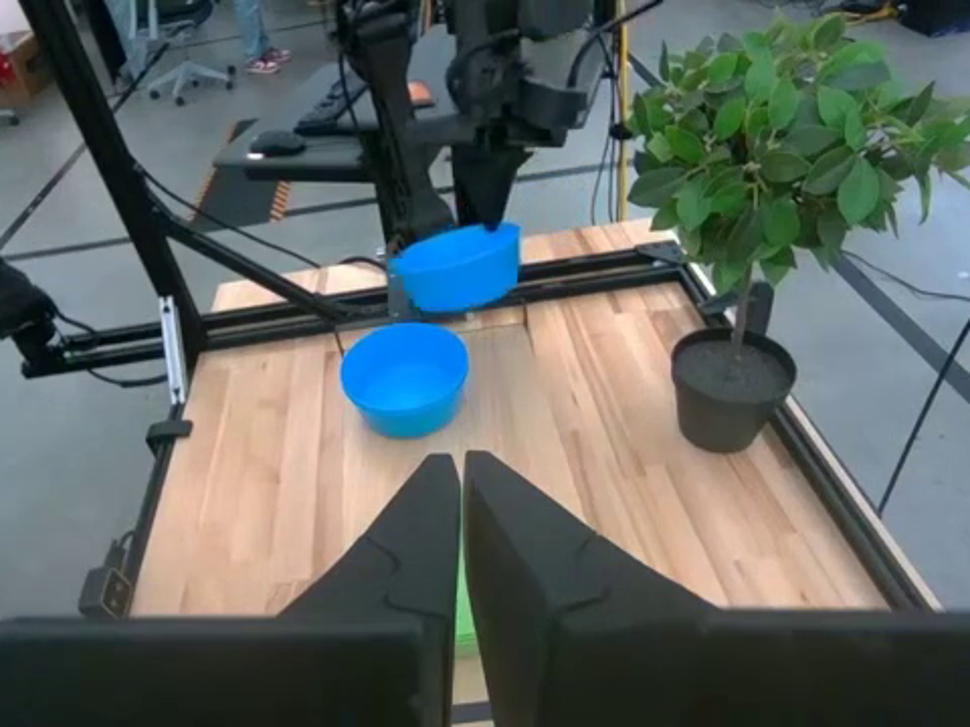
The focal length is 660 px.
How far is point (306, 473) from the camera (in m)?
0.79
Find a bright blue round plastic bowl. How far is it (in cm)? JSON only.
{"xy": [407, 362], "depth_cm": 64.4}
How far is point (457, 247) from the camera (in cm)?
64.7
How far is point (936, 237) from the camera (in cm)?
224.6
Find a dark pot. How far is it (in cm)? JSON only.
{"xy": [730, 392], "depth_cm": 67.1}
